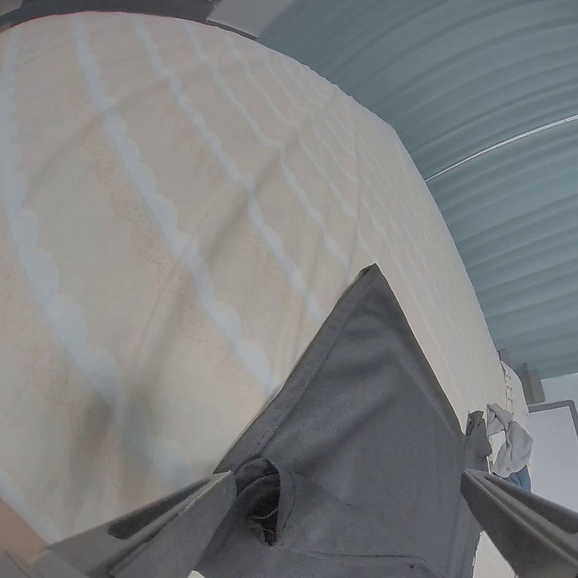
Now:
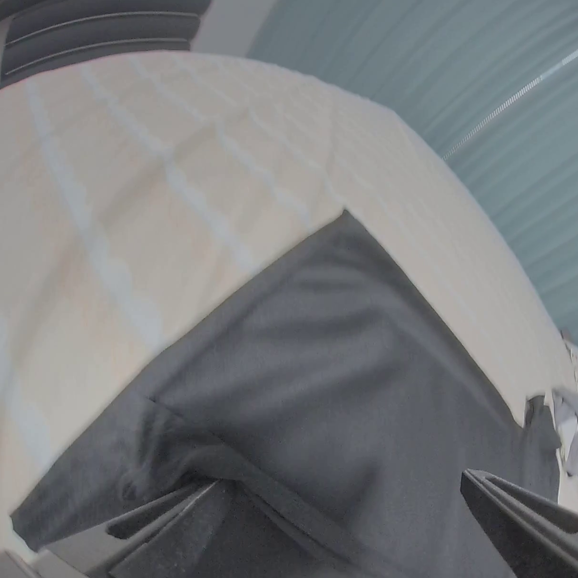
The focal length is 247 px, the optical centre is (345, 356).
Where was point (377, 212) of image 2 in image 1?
[386, 258]
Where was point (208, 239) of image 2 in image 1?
[289, 289]
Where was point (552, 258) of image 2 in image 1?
[504, 289]
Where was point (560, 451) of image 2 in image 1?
[489, 457]
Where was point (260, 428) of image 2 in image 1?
[335, 442]
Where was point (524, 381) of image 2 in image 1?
[468, 399]
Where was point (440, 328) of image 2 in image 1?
[422, 364]
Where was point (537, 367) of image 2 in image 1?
[478, 389]
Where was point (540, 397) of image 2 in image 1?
[478, 413]
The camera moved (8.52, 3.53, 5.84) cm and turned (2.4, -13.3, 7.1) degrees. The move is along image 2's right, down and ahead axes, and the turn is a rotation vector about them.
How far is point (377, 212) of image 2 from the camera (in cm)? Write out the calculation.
In image 1: (386, 258)
Lens distortion: too large to triangulate
Depth by eye ≈ 28.2 cm
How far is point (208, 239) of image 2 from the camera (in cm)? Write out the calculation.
In image 1: (289, 289)
Lens distortion: too large to triangulate
Depth by eye ≈ 14.1 cm
